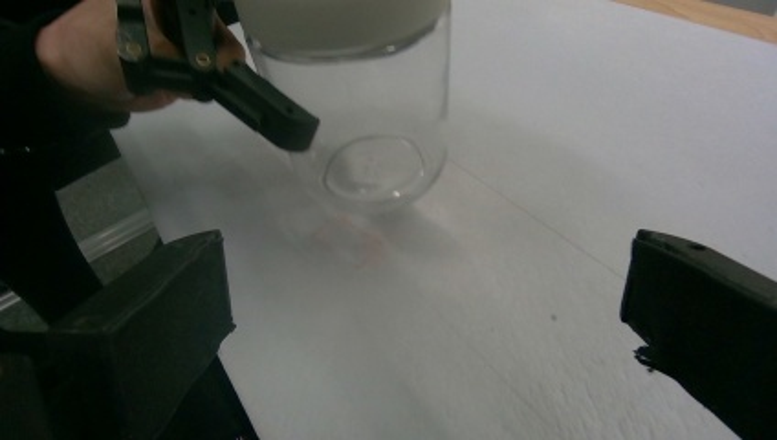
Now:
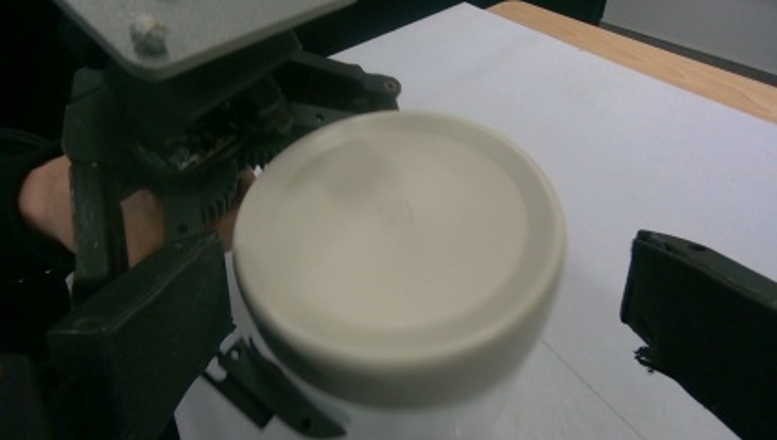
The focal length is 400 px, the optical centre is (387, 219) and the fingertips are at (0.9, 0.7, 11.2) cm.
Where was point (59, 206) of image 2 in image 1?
[76, 41]
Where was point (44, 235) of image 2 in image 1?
[59, 83]
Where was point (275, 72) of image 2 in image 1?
out of view
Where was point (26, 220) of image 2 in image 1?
[43, 68]
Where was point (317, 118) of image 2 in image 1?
out of view
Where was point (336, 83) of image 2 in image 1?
out of view
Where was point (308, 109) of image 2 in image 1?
out of view
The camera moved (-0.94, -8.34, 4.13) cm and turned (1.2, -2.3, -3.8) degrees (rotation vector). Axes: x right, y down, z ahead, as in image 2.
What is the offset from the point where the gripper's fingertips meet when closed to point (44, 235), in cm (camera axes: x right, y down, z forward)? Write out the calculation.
Match in image 1: (59, 83)
Lens distortion: small
Without the rotation = (59, 83) rotated by (-1.2, 2.3, 3.8) degrees = (96, 76)
Parallax in y = 76 − 235 = -159 px
Pixels from centre = 76 − 219 = -143 px
Depth = (focal length × move down − pixels from centre × move ahead) / parallax = (400 × (-8.34) − (-143) × 4.13) / (-159) = (-3336 − (-590.59)) / (-159) = -2745.41 / (-159) = 17.3 cm
Right of the camera ≈ -15.0 cm
Down from the camera ≈ 0.7 cm
Offset = (right, down, depth) − fingertips = (-15.0, 0.7, 17.3) − (0.9, 0.7, 11.2) = (-15.9, 0.0, 6.1) cm
Is that point where the fingertips would close? no
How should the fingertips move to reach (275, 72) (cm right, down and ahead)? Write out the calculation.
Match in image 1: out of view, so can't triangulate
Estimated depth ≈ 14.1 cm
Right of the camera = (x − centre x) × depth / focal length = (275 − 387) × 14.1 / 400 = -3.9 cm
Down from the camera = (y − centre y) × depth / focal length = (72 − 219) × 14.1 / 400 = -5.2 cm
Offset = (right, down, depth) − fingertips = (-3.9, -5.2, 14.1) − (0.9, 0.7, 11.2) = (-4.8, -5.9, 2.9) cm
Is that point where the fingertips would close? no
